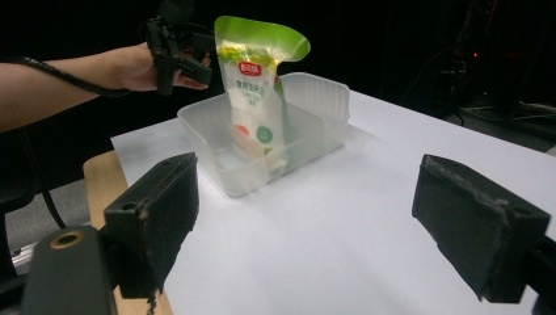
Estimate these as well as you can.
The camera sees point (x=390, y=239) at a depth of 30.2 centimetres.
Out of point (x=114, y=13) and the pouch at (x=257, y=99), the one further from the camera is point (x=114, y=13).
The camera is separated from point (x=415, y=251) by 28.7 centimetres.
